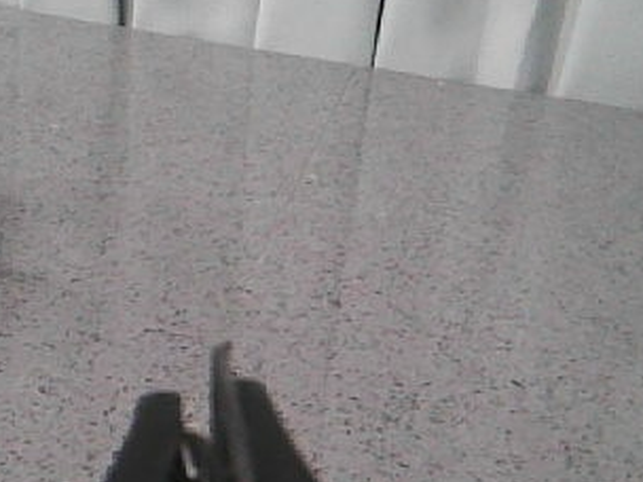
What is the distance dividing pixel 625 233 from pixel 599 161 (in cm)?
9.2

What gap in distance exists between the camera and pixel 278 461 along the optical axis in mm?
96

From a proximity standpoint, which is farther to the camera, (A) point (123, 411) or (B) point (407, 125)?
(B) point (407, 125)

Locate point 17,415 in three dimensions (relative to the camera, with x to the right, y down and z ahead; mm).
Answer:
(-114, 66, 388)

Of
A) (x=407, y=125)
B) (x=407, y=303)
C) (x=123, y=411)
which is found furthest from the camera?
(x=407, y=125)

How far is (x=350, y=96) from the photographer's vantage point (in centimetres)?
72.2

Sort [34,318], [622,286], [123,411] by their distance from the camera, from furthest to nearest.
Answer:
[622,286], [34,318], [123,411]

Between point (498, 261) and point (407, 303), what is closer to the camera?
point (407, 303)

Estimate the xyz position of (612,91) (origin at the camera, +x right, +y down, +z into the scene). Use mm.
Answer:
(200, -105, 756)

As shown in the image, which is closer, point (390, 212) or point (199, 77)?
point (390, 212)

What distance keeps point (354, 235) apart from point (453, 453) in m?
0.165

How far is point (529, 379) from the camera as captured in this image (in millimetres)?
457

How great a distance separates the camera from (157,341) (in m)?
0.442

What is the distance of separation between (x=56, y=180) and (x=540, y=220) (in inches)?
10.43

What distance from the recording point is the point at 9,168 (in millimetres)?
565

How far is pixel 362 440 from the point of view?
1.331ft

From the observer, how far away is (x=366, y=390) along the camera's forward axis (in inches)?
17.08

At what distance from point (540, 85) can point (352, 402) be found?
0.417m

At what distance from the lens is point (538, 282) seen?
53.0cm

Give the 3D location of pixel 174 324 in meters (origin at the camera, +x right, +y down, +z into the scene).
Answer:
(-0.064, 0.037, 0.455)

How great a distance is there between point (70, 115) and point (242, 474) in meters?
0.575

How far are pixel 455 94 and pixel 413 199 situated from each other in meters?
0.177

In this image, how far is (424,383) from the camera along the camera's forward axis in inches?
17.46
